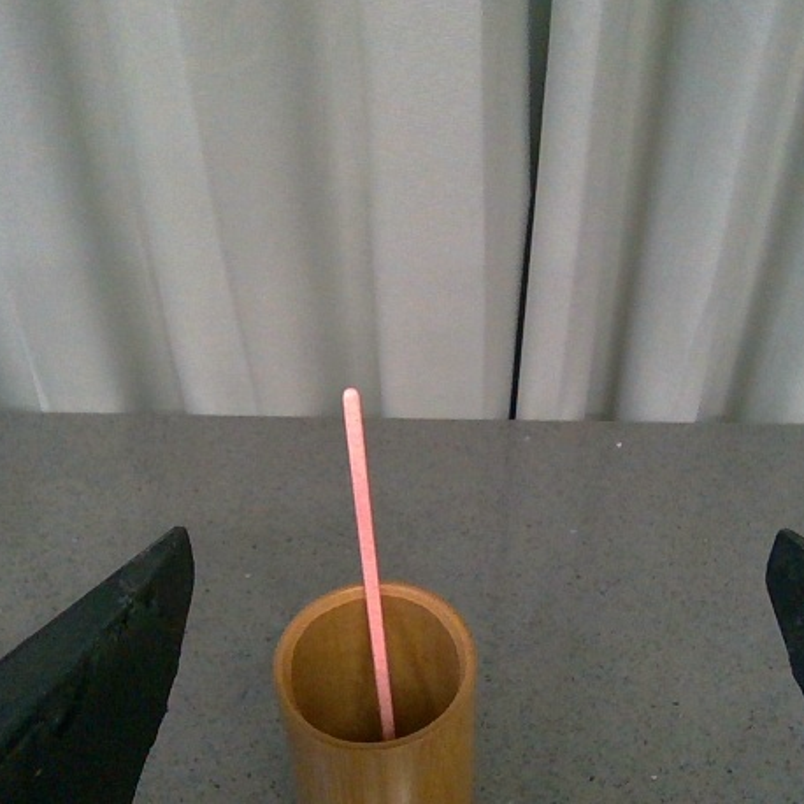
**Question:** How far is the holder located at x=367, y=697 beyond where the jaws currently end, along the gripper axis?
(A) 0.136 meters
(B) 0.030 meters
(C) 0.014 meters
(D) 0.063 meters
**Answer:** (A) 0.136 meters

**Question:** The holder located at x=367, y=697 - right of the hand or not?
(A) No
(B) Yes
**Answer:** (A) No

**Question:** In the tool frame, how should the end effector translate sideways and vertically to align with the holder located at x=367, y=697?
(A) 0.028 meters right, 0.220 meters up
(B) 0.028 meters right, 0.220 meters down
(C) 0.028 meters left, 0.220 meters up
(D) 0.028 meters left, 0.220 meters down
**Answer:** (D) 0.028 meters left, 0.220 meters down

